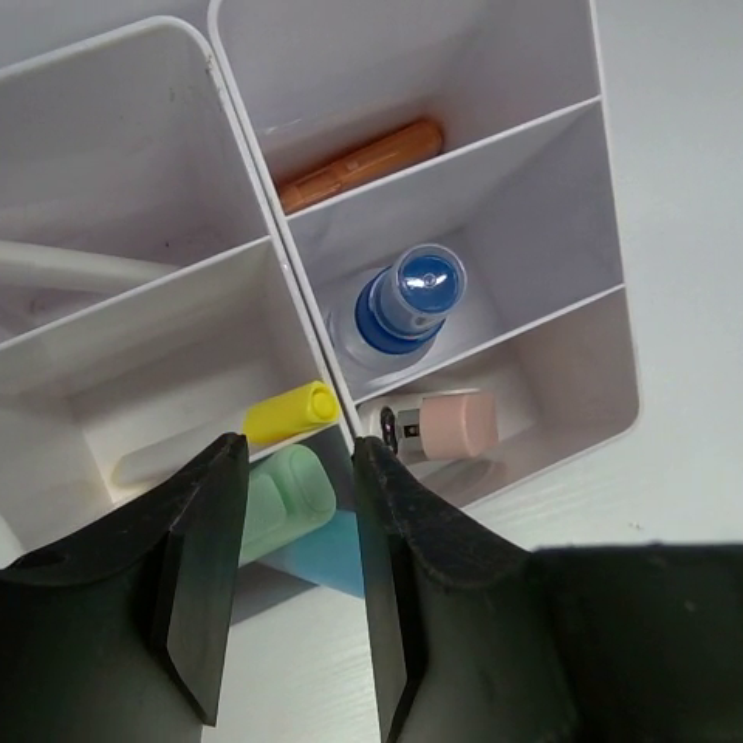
- Is the white six-compartment organizer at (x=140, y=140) leftward or rightward of the gripper?
- left
- The white six-compartment organizer — how far ahead of the fingertips along the approach axis? Roughly is fine.
- approx. 77 millimetres
